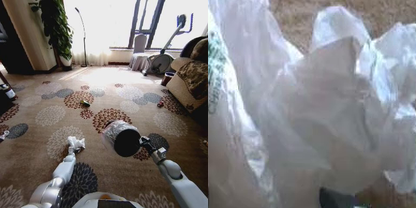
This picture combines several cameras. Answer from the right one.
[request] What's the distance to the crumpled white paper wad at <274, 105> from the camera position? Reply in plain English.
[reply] It's roughly 23.1 cm from the lens.
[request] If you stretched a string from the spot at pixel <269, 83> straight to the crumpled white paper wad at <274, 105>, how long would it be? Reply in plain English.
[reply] 1.5 cm
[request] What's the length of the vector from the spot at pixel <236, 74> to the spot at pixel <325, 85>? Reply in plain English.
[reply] It comes to 6.2 cm.
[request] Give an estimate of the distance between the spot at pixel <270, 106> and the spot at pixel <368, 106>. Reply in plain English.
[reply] Just about 6.1 cm.
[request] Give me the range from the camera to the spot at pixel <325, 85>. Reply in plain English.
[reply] 22.3 cm, roughly.
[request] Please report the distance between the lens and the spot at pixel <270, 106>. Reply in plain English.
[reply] Maybe 23.0 cm.
